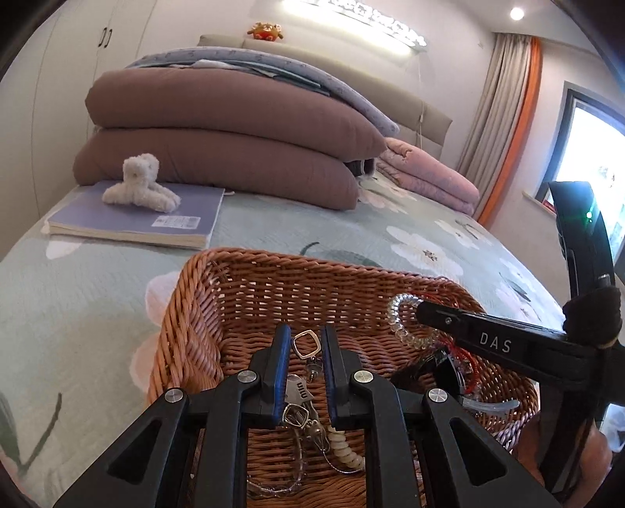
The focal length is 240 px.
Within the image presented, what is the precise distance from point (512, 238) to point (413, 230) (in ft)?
5.328

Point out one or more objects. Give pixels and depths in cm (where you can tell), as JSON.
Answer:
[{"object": "cream spiral tie", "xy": [344, 449]}, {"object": "thin silver chain", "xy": [300, 457]}, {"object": "purple notebook", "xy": [183, 211], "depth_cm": 29.5}, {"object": "pink quilt", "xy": [429, 172], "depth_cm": 102.9}, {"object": "woven brown basket", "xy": [273, 257], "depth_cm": 18.0}]

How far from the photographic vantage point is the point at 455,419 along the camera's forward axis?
5.0 centimetres

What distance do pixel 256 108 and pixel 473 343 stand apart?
1.426ft

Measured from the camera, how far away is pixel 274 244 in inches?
12.65

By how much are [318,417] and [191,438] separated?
92mm

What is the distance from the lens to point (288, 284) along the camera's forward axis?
18.7cm

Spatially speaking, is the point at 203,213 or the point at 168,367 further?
the point at 203,213

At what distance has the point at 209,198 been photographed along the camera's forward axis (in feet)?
1.136

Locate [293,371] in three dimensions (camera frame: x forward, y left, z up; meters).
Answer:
(0.164, 0.010, -0.075)

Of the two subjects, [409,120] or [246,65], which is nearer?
[246,65]

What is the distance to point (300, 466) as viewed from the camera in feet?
0.351

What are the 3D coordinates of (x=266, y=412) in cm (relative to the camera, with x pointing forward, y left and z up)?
(6.4, 1.3, -4.5)

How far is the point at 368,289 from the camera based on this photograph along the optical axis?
208mm

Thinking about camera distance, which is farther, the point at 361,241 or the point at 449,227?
the point at 449,227

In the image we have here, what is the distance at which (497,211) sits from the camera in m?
1.535

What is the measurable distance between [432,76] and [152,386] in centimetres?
226.9

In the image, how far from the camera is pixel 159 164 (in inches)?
12.99
